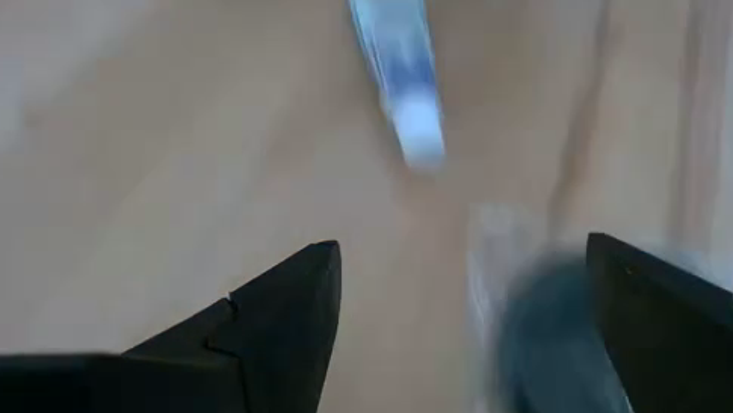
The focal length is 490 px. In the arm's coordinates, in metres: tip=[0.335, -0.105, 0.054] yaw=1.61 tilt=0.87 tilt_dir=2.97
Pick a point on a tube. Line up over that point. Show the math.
Tube: pixel (399, 73)
Going straight down, the gripper lands at: (398, 312)
Gap right in the image ≈ -0.001 m
Gap up in the image ≈ 0.100 m
Image right, in the arm's axes = (cos(yaw), sin(yaw)) = (cos(1.61), sin(1.61)) = (-0.039, 0.999)
Image up, in the arm's axes = (-sin(yaw), cos(yaw)) = (-0.999, -0.039)
Move = gap right × image right + gap up × image up = -0.001 × (-0.039, 0.999) + 0.100 × (-0.999, -0.039) = (-0.100, -0.005) m
New position = tip + move = (0.335, -0.105) + (-0.100, -0.005) = (0.235, -0.110) m
Length of the move = √((-0.100)² + (-0.005)²) = 0.100 m
Already lined up (within 0.02 m)? 0.100 ≥ 0.02, so no
